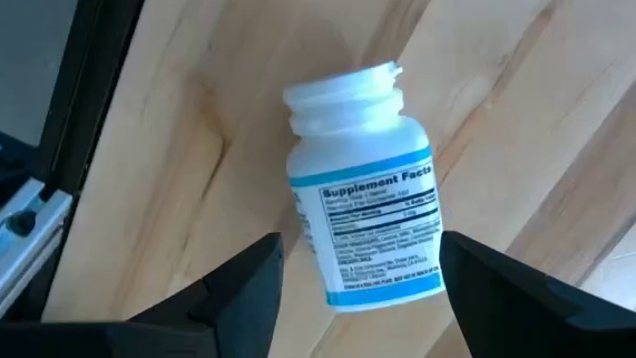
What depth does the camera see the blue-edged label near (359, 195) at?
=> The distance between the camera and the blue-edged label near (359, 195) comes out to 12 centimeters.
Depth to point (456, 155), please.
=> Point (456, 155) sits 15 centimeters from the camera.
Point (296, 287) or point (602, 68): which one is farther away from the camera?
=> Given point (296, 287) and point (602, 68), the farther one from the lens is point (296, 287).
From the camera's point of view, is point (360, 219) more than 23 centimeters away? Reply YES or NO.
=> NO.
which one is more distant point (175, 315) or point (443, 136)
=> For point (175, 315) versus point (443, 136), the deeper object is point (443, 136).
Depth estimate for point (215, 254), please.
=> Along the camera's viewing axis, point (215, 254) is 17 centimeters out.
How far is point (175, 315) to the blue-edged label near (359, 195)?
=> Point (175, 315) and the blue-edged label near (359, 195) sit about 7 centimeters from each other.
